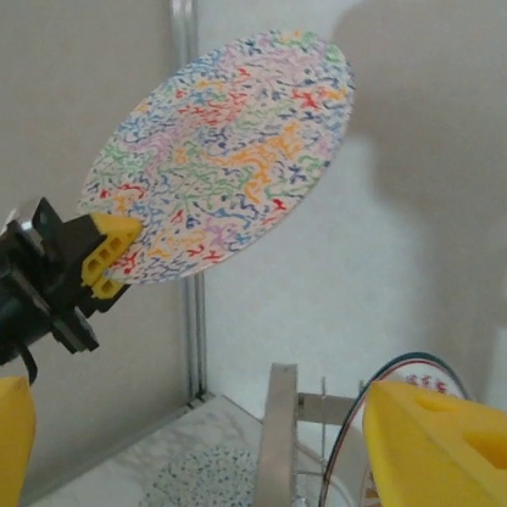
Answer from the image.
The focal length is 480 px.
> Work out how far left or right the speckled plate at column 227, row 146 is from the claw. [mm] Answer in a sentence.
The left/right gap between the gripper fingers and the speckled plate at column 227, row 146 measures 20 millimetres right.
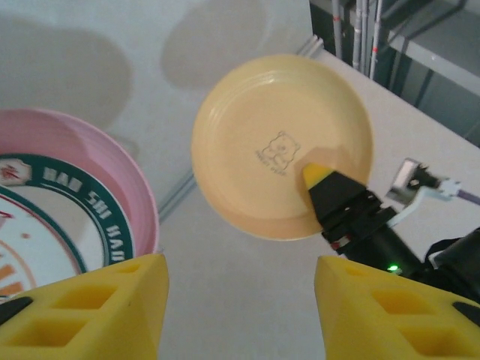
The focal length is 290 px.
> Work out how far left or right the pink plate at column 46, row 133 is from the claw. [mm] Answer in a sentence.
The left/right gap between the gripper fingers and the pink plate at column 46, row 133 measures 167 millimetres left.
